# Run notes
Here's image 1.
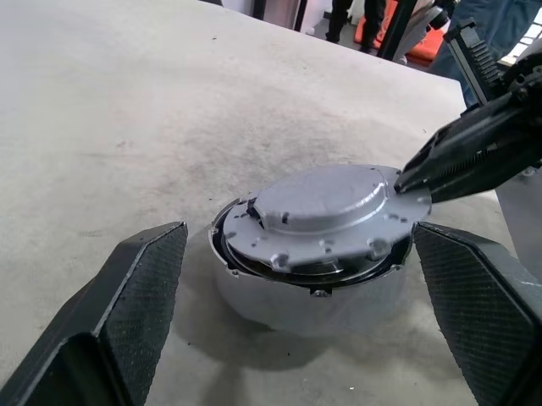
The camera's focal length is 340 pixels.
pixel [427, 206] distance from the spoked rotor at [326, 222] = 1.7 in
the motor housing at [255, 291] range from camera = 5.0 in
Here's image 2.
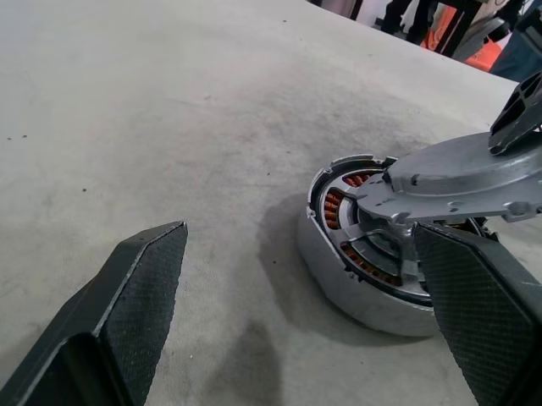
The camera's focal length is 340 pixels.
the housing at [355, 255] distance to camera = 5.5 in
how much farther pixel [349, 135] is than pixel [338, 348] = 4.9 in
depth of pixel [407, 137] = 10.9 in
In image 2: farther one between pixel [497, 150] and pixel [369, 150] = pixel [369, 150]
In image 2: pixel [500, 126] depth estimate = 5.3 in
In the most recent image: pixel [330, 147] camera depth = 9.3 in
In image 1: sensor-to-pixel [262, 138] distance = 10.6 in
